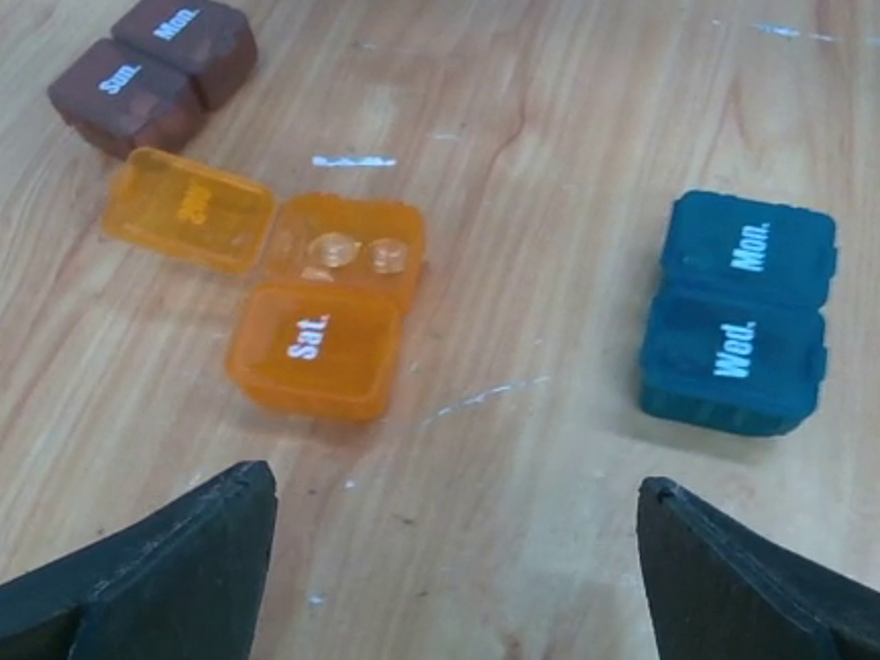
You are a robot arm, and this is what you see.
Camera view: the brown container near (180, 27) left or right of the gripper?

left

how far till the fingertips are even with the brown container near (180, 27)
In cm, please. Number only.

15.9

